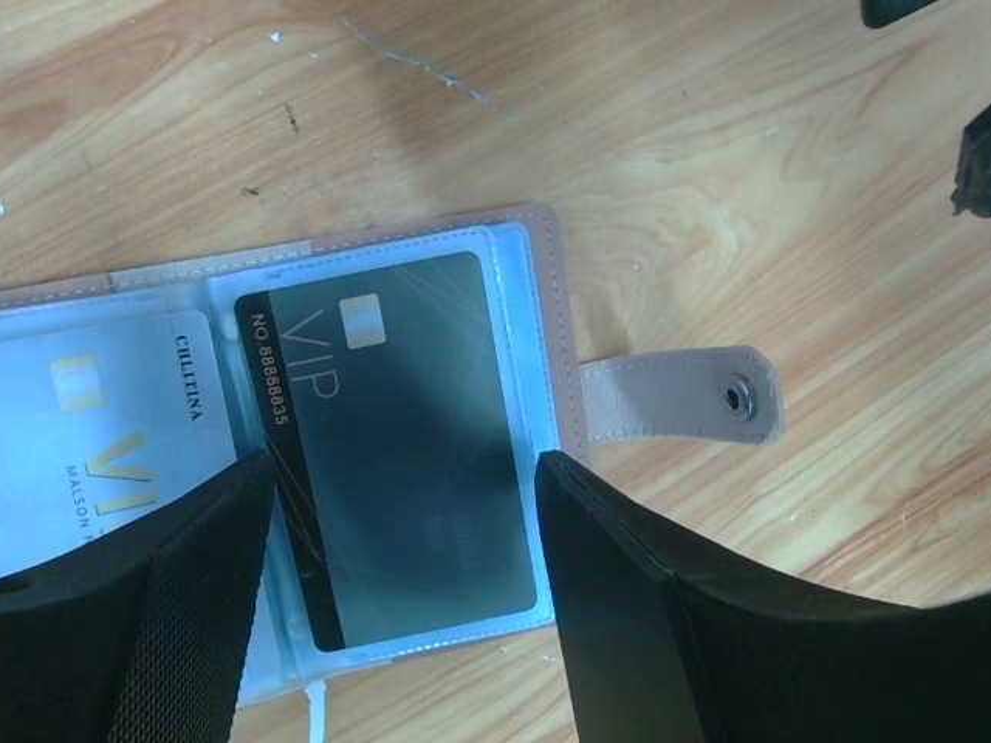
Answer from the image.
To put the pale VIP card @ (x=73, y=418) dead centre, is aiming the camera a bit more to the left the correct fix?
yes
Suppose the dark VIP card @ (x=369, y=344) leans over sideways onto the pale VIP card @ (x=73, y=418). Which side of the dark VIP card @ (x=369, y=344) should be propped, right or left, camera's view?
left
